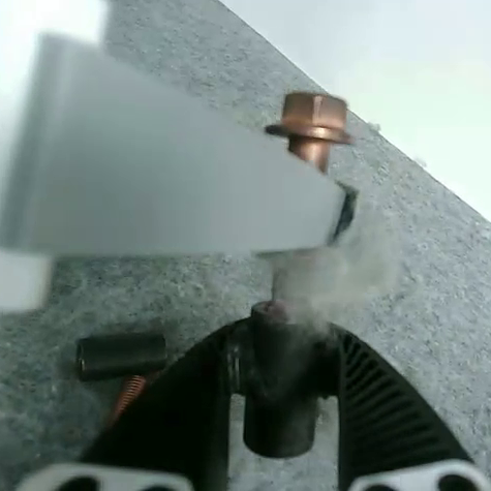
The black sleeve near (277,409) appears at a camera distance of 10.6 cm.
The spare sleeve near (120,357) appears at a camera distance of 19.5 cm.
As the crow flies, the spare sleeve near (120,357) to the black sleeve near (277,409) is 11.5 cm.
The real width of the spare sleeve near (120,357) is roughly 1.8 cm.
